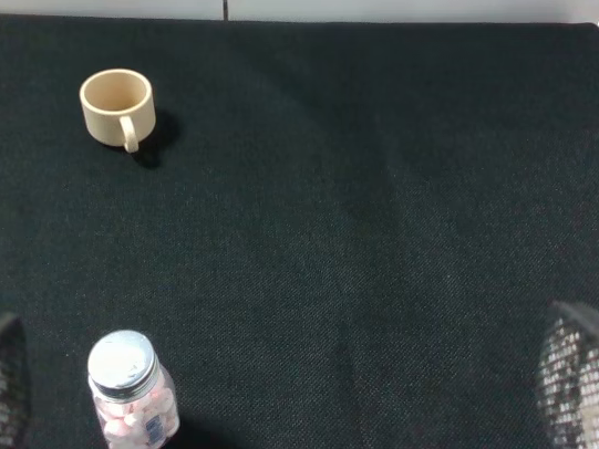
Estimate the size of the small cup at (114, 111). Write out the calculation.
Physical size ≈ 5.3 cm
Edges: (84, 115), (153, 107)
Apparent size = √((153 − 84)² + (115 − 107)²) = 69 px
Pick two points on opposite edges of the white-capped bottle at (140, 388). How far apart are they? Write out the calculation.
Physical size ≈ 3.9 cm
Edges: (95, 401), (170, 380)
Apparent size = √((170 − 95)² + (401 − 380)²) = 78 px
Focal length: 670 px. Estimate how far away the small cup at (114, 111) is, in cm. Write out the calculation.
Distance from the camera = focal length × physical size / apparent size = 670 × 5.3 / 69 = 51.5 cm
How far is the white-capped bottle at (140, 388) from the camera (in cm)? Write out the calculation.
Distance from the camera = focal length × physical size / apparent size = 670 × 3.9 / 78 = 33.5 cm
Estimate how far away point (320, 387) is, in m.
0.405
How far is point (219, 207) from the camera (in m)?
0.496
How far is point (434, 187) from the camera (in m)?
0.521
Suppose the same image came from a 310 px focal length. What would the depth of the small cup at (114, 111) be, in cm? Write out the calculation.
Distance from the camera = focal length × physical size / apparent size = 310 × 5.3 / 69 = 23.8 cm
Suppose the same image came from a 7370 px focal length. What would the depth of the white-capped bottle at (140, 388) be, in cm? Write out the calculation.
Distance from the camera = focal length × physical size / apparent size = 7370 × 3.9 / 78 = 368.5 cm
